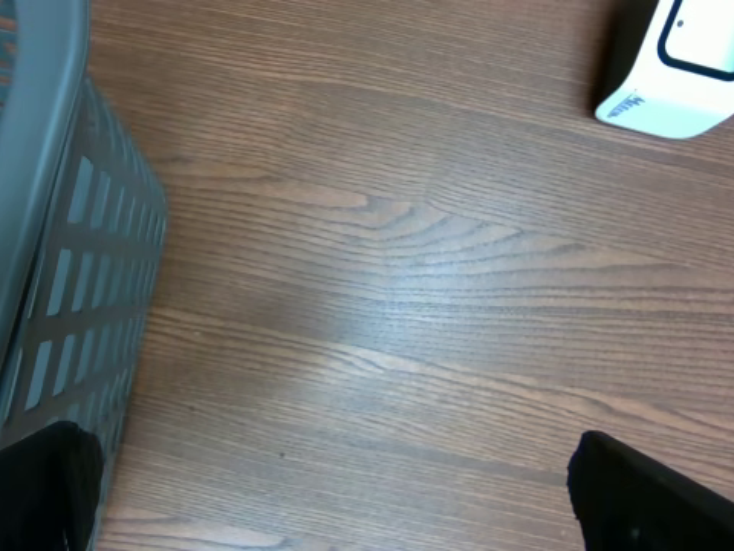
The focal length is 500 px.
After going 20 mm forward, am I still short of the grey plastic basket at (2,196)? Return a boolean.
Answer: True
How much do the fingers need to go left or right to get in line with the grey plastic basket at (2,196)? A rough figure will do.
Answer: Left: 76 mm.
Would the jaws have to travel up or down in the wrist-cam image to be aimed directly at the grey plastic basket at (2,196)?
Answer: Up.
